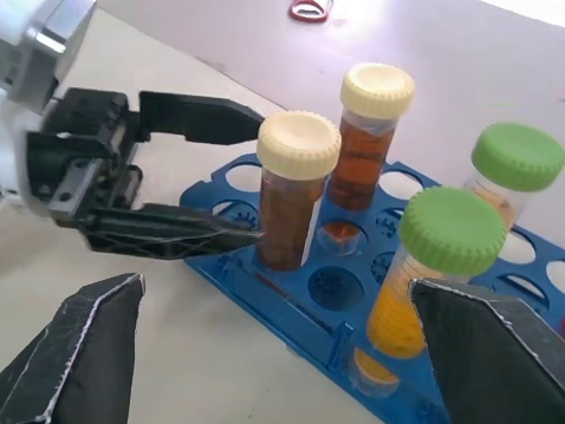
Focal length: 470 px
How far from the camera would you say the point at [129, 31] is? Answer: 49.3 cm
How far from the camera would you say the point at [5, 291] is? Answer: 25.4 cm
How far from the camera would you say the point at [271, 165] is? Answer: 19.5 cm
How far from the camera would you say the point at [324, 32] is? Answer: 53.5 cm
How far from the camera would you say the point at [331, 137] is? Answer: 19.6 cm
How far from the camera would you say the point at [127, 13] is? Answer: 52.5 cm
